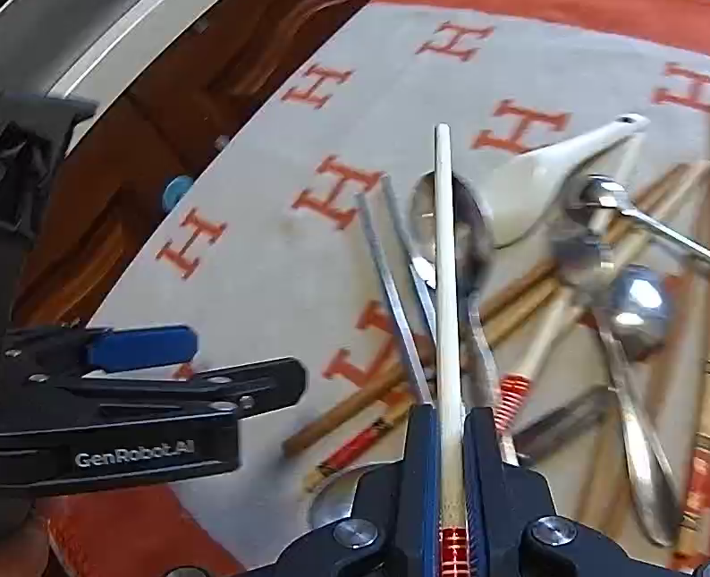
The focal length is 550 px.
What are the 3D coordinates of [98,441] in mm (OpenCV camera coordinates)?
(-69, 39, 130)

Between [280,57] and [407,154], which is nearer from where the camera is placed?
[407,154]

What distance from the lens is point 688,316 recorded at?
20.0 cm

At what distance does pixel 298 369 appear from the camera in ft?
0.72

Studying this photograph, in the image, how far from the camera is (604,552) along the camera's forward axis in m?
0.07

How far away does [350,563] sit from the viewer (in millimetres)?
74

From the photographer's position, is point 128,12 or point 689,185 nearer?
point 689,185

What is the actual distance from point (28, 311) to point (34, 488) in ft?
1.27

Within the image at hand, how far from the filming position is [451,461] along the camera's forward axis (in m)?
0.11

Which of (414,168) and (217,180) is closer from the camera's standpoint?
(414,168)

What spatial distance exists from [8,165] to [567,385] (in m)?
0.21

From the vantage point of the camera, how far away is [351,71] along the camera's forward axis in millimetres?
390

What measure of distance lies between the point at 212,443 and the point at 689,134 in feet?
0.89

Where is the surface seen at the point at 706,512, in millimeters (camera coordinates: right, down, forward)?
(126, 84, 159)

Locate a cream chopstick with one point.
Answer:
(443, 286)

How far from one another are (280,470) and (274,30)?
45.3cm

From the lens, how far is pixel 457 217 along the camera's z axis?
0.26 meters

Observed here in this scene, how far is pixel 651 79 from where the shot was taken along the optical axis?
0.28 m
